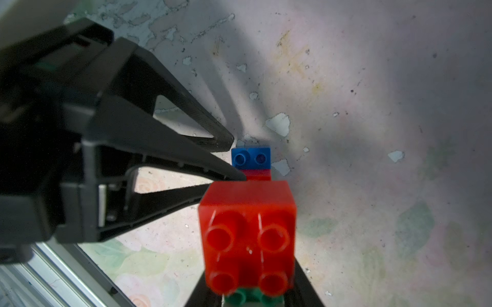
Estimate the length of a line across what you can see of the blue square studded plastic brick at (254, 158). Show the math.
Physical size ≈ 3.0 cm
Opposite edges: (232, 158), (270, 158)
Apparent size = 270 - 232 = 38 px
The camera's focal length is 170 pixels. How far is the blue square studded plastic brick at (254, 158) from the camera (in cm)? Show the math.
Depth = focal length × physical size / apparent size = 170 × 3.0 / 38 = 13.4 cm
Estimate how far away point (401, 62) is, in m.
0.135
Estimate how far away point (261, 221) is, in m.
0.060
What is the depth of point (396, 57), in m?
0.135
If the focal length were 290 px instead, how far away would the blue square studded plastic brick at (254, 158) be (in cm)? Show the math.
Depth = focal length × physical size / apparent size = 290 × 3.0 / 38 = 22.9 cm
